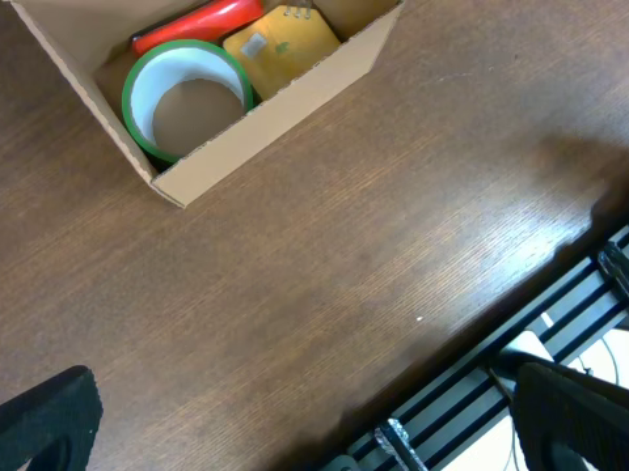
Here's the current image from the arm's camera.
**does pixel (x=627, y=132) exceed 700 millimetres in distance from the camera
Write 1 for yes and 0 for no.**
0

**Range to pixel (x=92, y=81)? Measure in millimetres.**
Depth: 315 millimetres.

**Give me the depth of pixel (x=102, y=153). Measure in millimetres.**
It's roughly 335 millimetres from the lens.

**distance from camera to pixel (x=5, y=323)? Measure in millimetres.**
About 320 millimetres.

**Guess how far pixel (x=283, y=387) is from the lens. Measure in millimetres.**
The depth is 338 millimetres.

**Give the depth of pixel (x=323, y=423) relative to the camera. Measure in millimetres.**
340 millimetres.

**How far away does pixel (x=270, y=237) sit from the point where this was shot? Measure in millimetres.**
It's about 344 millimetres away.

